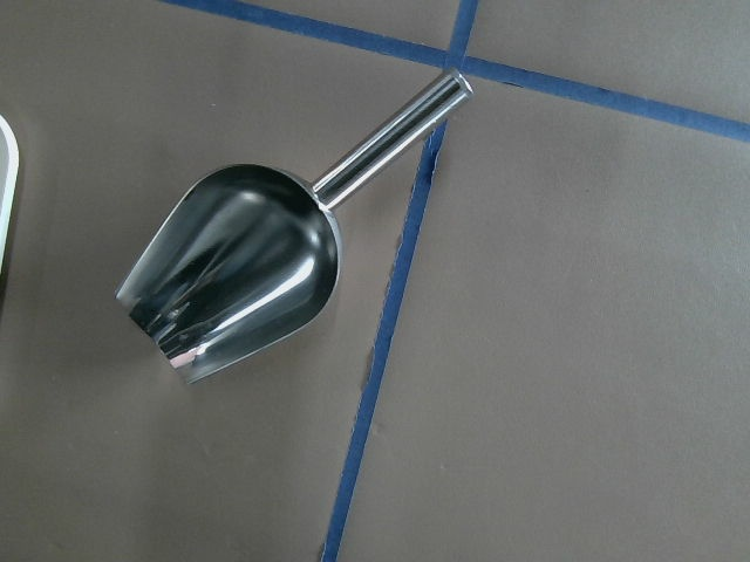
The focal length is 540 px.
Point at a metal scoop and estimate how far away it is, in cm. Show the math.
Pixel: (236, 275)
Edges: (153, 339), (460, 72)
Size in pixels = sqrt((460 - 153)^2 + (339 - 72)^2) = 407 px
Actual size ≈ 23.1 cm
Depth = focal length * actual size / size in pixels = 540 * 23.1 / 407 = 30.6 cm
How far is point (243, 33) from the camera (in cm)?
31.8
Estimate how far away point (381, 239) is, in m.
0.330
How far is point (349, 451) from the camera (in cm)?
34.8
